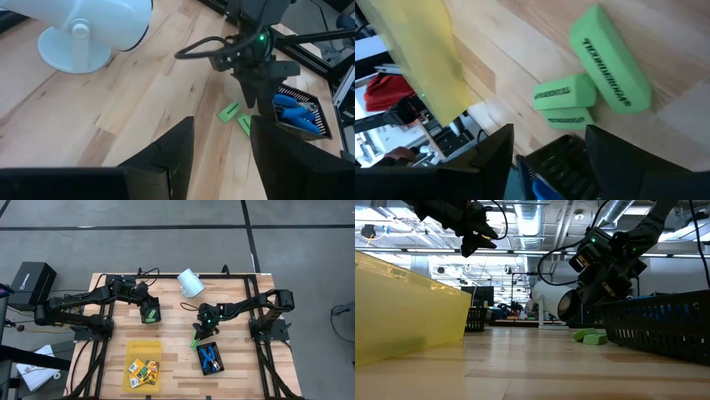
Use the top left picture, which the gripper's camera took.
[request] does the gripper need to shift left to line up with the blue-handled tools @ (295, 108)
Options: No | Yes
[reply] No
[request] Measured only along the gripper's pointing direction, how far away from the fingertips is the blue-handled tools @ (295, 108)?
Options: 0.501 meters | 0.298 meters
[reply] 0.298 meters
